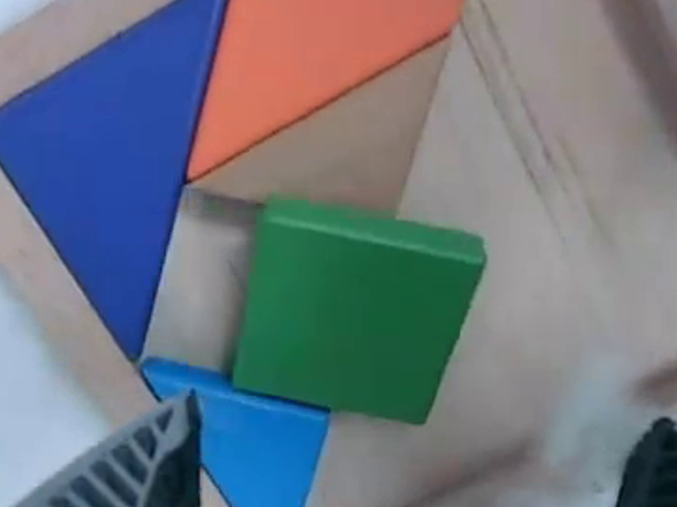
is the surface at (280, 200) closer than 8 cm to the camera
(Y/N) N
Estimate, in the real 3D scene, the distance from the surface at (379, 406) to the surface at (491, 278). 3.0 cm
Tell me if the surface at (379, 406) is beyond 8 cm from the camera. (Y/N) Y
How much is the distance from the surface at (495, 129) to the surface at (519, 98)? 0.6 cm
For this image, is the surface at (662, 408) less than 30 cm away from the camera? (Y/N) Y
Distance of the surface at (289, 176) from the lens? 14.2 cm
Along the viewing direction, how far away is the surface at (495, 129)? 14.6 cm
